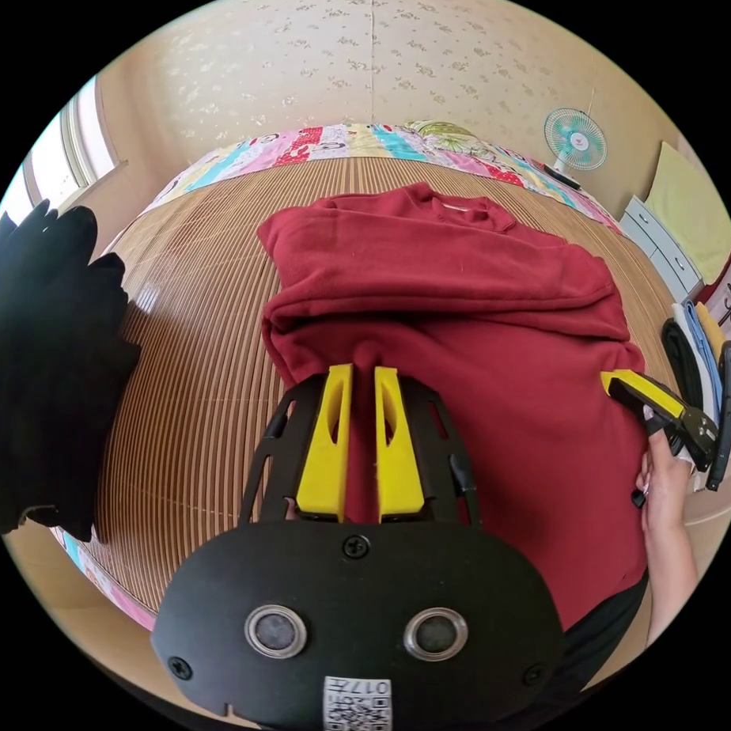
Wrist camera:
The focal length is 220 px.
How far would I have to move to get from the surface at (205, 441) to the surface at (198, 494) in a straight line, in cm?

About 3.7 cm

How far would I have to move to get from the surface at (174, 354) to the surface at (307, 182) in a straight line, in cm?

About 35.5 cm

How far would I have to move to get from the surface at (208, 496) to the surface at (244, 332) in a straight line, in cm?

About 12.3 cm

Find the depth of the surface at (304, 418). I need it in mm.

About 88 mm

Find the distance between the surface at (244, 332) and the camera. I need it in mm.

About 161 mm

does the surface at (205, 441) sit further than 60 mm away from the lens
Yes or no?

Yes

